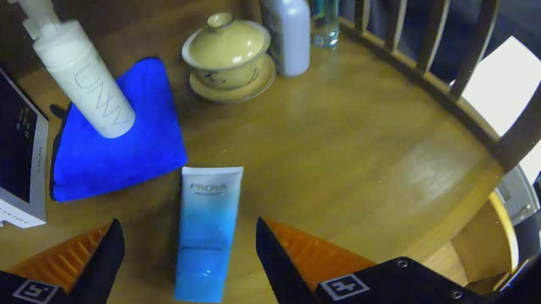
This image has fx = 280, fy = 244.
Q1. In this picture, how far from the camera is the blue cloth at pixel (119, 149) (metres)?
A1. 0.216

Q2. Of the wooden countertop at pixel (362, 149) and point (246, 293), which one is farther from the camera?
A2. wooden countertop at pixel (362, 149)

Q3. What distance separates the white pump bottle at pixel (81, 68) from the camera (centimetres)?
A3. 15.7

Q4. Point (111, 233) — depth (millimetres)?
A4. 125

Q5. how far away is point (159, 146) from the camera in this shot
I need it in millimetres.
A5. 221

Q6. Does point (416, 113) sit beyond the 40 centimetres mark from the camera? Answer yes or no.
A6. No.

